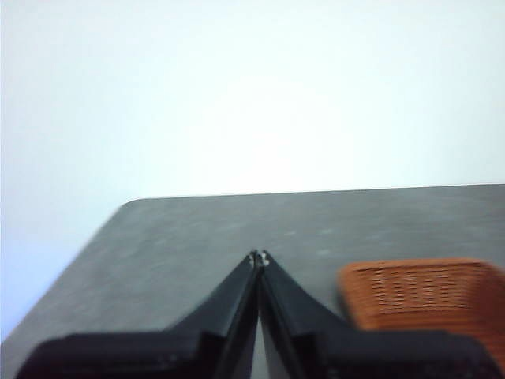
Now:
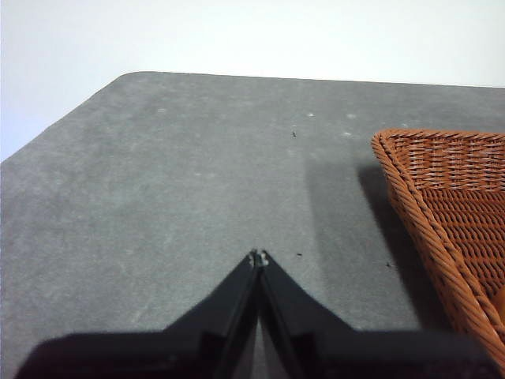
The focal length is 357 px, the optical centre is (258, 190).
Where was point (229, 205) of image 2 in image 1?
hidden
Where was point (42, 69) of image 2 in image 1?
[49, 204]
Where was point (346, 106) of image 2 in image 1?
[320, 220]
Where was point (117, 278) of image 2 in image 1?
out of view
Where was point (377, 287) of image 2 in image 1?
out of view
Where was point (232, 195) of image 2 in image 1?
hidden
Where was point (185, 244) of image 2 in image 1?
out of view
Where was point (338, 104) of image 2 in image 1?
[313, 219]
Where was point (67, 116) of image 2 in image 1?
[75, 258]
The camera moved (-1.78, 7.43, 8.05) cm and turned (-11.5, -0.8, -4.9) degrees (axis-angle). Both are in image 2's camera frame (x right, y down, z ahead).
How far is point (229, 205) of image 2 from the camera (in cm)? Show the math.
Same point in image 1: hidden, so can't triangulate
Depth ≈ 35.8 cm
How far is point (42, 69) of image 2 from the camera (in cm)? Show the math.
Same point in image 1: (49, 204)
Lens distortion: small
With the camera's turn undone = (49, 204) rotated by (11.5, 0.8, 4.9) degrees = (55, 114)
Disparity in y = 114 − 69 = 45 px
Pixels from centre = 114 − 190 = -76 px
Depth = (focal length × move down − pixels from centre × move ahead) / disparity = (357 × 7.43 − (-76) × 8.05) / 45 = (2652.51 − (-611.8)) / 45 = 3264.31 / 45 = 72.5 cm
